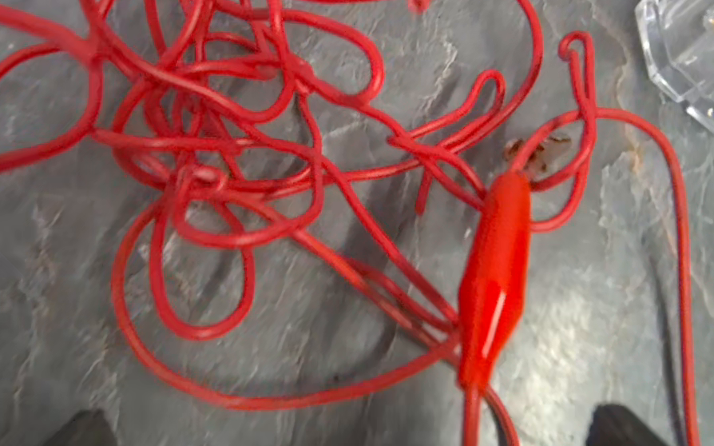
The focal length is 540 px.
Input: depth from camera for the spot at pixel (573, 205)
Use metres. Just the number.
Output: 0.156
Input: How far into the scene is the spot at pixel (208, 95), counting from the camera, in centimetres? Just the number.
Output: 12.0
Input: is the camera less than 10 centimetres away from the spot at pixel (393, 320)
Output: Nope.
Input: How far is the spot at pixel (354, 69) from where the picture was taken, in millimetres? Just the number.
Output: 168
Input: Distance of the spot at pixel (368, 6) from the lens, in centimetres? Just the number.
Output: 17.3
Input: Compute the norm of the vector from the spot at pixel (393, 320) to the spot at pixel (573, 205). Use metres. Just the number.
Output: 0.059
